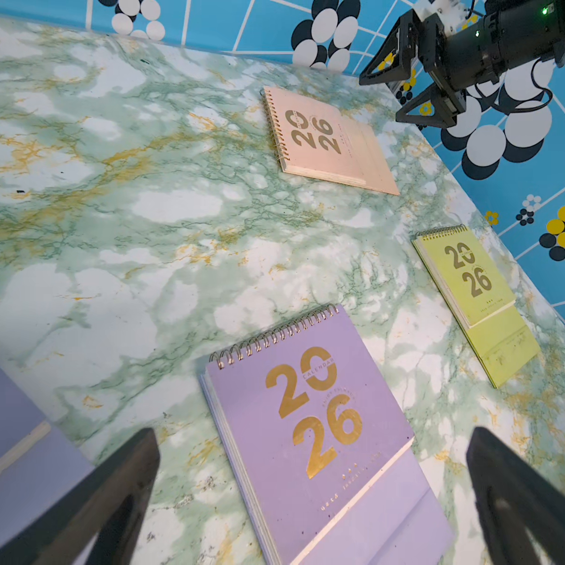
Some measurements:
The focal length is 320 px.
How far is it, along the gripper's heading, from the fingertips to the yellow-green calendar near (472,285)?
34.4 centimetres
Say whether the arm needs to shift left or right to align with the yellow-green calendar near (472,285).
right
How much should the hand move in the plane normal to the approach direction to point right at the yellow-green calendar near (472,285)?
24.5 centimetres to the right, then 14.9 centimetres down
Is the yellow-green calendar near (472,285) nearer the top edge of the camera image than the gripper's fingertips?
yes
